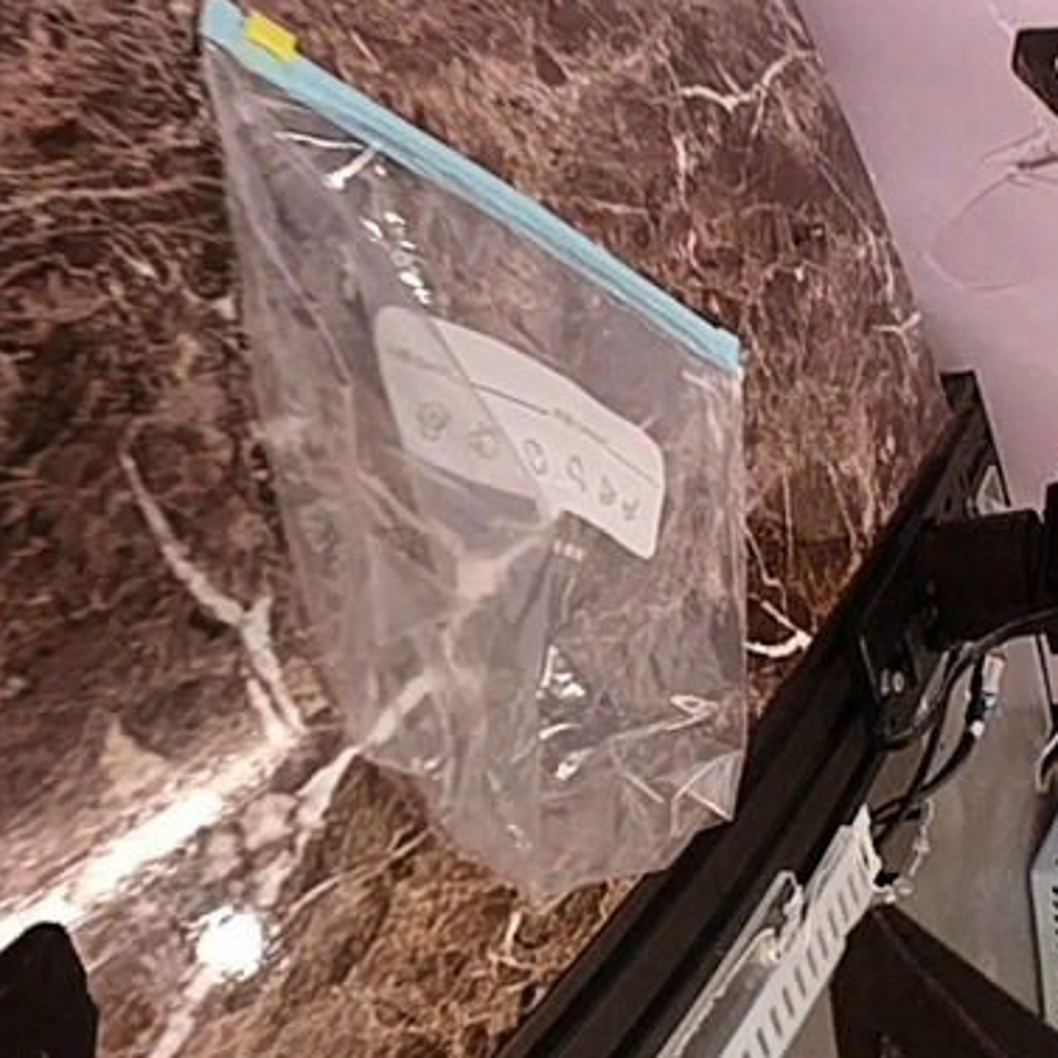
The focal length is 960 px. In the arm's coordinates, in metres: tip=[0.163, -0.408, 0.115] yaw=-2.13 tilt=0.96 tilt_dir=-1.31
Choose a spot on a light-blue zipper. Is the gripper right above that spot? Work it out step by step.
Light-blue zipper: at (304, 79)
Going straight down, the gripper lands at: (87, 847)
Offset right in the image ≈ 0.042 m
Offset up in the image ≈ 0.180 m
Image right, in the arm's axes = (cos(yaw), sin(yaw)) = (cos(-2.13), sin(-2.13)) = (-0.531, -0.848)
Image up, in the arm's axes = (-sin(yaw), cos(yaw)) = (0.848, -0.531)
Move = offset right * image right + offset up * image up = 0.042 * (-0.531, -0.848) + 0.180 * (0.848, -0.531) = (0.130, -0.131) m
New position = tip + move = (0.163, -0.408) + (0.130, -0.131) = (0.293, -0.539) m
Length of the move = sqrt(0.130^2 + (-0.131)^2) = 0.185 m
Lined up (within 0.02 m)? 0.185 >= 0.02, so no
